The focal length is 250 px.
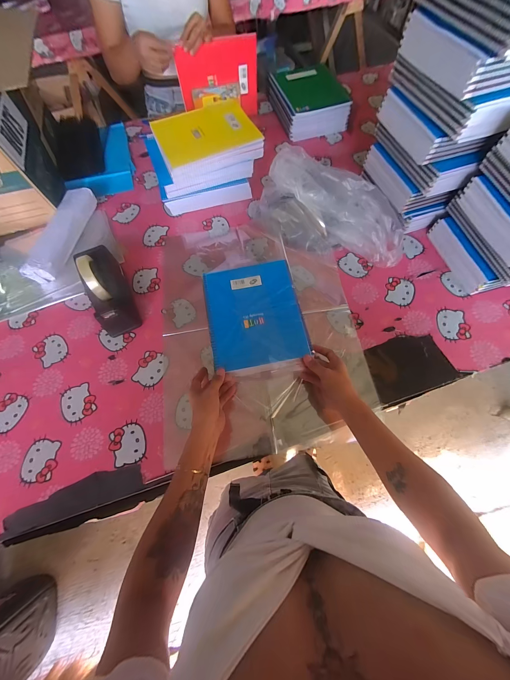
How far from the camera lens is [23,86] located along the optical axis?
29.73 inches

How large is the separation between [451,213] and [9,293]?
119.4 cm

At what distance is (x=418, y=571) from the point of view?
207 mm

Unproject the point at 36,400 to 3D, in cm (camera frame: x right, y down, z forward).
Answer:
(-49.8, 13.8, 56.8)

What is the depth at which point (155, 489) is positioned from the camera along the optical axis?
0.505 m

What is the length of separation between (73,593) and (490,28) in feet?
7.272

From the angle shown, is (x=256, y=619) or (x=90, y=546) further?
(x=90, y=546)

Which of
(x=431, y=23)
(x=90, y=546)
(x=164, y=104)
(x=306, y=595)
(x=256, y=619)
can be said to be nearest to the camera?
(x=256, y=619)

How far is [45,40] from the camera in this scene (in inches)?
54.31

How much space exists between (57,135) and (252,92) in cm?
69.3

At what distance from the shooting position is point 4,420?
549 millimetres

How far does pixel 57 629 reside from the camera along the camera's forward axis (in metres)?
1.119

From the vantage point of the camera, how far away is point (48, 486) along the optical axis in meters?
0.494

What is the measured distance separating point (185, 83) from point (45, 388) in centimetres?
101.6

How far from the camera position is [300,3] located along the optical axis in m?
1.516

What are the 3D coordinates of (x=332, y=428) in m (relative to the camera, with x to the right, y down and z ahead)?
(0.182, 0.209, 0.587)

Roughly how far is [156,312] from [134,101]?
2.201 meters

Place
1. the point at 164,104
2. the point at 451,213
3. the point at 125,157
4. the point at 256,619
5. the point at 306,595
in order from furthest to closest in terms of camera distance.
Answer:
the point at 164,104, the point at 125,157, the point at 451,213, the point at 306,595, the point at 256,619

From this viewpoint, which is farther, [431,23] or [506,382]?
[506,382]

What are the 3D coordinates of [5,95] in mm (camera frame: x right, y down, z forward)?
(-658, -646, 659)

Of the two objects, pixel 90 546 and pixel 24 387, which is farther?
pixel 90 546

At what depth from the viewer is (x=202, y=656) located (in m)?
0.176

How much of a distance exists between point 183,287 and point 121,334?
19.2cm
